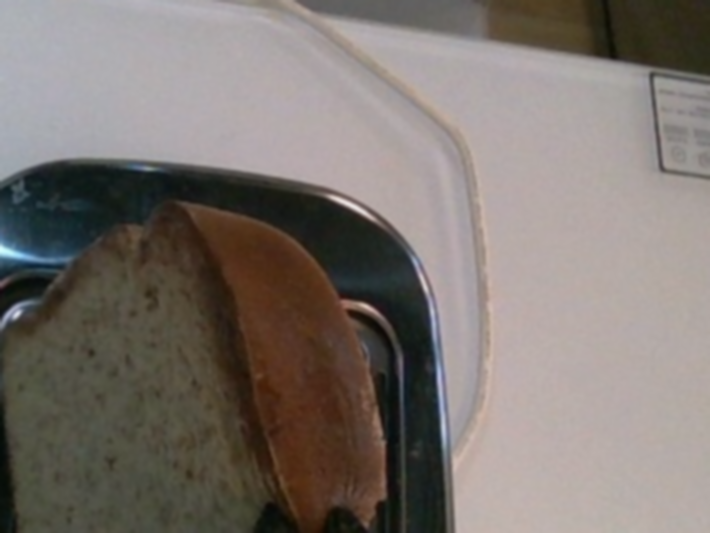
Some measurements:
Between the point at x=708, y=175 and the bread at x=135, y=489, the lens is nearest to the bread at x=135, y=489.
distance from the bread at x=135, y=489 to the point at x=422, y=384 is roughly 14.3 cm
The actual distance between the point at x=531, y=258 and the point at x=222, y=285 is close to 43.0 cm.
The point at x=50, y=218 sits 24.8 cm from the camera.
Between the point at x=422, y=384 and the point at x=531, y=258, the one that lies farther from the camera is the point at x=531, y=258.
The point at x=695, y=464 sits 51.7 cm from the camera.
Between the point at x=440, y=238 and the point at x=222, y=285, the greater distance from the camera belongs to the point at x=440, y=238.
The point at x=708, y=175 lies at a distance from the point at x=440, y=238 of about 19.2 cm.
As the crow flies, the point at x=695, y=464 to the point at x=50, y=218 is 40.4 cm.
